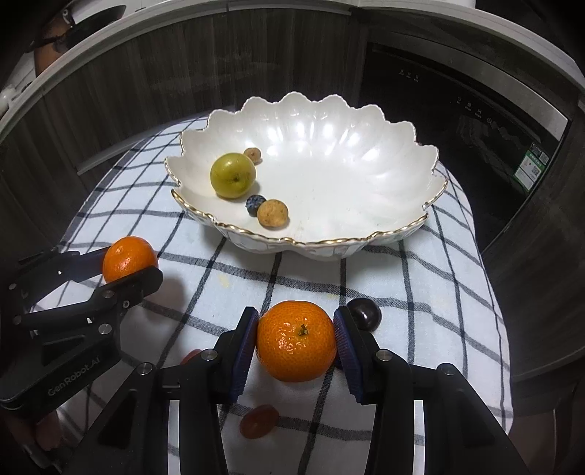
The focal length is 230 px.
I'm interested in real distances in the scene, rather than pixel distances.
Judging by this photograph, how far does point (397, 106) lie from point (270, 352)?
64.8 cm

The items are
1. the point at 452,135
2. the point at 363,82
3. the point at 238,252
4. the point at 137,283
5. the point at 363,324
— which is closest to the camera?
the point at 137,283

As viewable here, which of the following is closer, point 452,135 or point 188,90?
point 452,135

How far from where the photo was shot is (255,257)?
7.85 inches

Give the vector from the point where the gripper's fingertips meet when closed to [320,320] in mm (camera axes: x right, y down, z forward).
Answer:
(11, -3, -22)

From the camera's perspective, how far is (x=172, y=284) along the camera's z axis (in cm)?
18.1

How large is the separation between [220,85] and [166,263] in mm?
565

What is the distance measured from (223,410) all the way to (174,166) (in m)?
0.213

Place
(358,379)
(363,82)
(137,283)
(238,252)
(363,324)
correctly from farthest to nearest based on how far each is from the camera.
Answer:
(363,82) > (238,252) > (363,324) > (137,283) > (358,379)

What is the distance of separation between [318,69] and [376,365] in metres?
0.750

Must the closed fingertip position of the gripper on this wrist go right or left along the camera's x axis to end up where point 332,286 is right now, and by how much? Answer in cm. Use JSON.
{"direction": "right", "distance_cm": 3.0}

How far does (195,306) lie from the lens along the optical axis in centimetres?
17.0

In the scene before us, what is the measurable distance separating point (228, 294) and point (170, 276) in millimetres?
63

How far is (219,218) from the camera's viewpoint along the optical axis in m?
0.198

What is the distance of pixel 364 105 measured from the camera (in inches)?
23.34

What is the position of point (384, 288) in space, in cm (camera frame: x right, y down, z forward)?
(7.5, 3.1, 17.9)

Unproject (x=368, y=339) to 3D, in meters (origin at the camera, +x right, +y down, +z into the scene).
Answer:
(0.029, 0.035, 0.082)

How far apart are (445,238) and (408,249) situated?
0.187 ft

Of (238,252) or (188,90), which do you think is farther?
(188,90)

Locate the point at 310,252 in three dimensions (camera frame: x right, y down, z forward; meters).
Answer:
(0.010, 0.000, 0.142)

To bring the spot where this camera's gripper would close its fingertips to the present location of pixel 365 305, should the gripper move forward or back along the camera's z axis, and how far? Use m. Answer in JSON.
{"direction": "forward", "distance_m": 0.021}

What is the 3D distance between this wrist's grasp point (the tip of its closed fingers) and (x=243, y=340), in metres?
0.049

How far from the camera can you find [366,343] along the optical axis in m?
0.080

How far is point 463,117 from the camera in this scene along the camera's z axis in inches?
11.98

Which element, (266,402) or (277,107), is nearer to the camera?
(266,402)

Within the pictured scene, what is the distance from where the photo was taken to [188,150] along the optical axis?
0.703 ft

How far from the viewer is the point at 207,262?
0.640 feet
